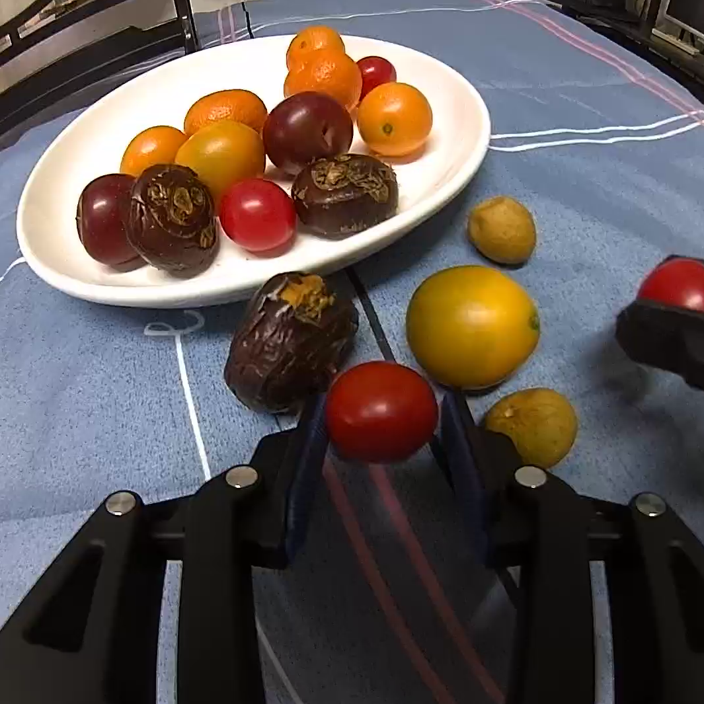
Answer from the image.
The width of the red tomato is 3.1 centimeters.
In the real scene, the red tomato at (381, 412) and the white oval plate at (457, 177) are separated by 8.9 centimeters, point to point.
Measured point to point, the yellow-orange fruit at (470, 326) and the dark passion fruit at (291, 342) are 4.7 centimeters apart.
